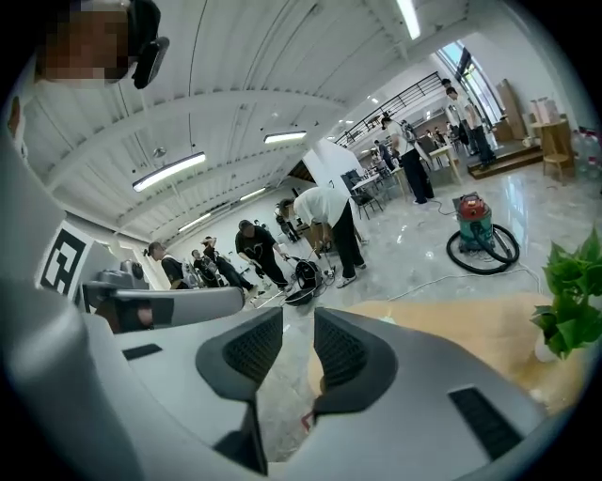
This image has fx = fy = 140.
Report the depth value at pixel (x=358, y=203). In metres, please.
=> 3.223 metres
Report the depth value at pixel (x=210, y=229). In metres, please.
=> 4.429 metres
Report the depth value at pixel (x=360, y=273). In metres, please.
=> 1.647 metres
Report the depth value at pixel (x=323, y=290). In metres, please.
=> 1.792 metres
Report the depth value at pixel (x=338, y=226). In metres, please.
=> 1.513 metres
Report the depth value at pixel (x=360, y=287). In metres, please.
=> 1.450 metres
